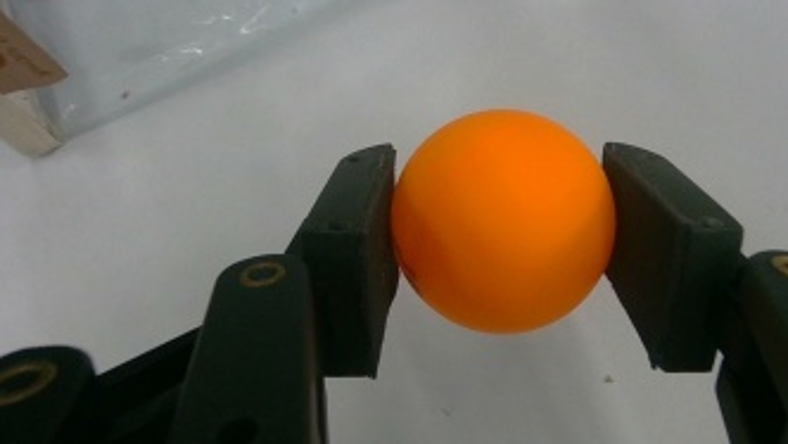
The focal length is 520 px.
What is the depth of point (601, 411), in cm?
14.6
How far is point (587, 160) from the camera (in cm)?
9.7
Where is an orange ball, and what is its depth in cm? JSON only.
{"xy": [501, 198], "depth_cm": 8.7}
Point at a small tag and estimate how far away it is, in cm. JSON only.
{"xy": [13, 65], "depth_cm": 13.9}
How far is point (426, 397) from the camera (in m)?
0.15
